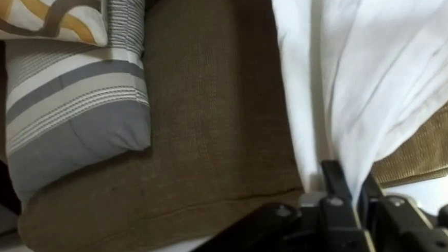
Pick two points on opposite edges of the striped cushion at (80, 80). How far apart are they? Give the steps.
Actual size ~ 23.8 cm
Edge pixels: (7, 84), (143, 77)
Size in pixels = sqrt((143 - 7)**2 + (84 - 77)**2) = 136 px
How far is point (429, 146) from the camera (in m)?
0.503
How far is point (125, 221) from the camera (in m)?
0.665
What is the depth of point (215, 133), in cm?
55.9
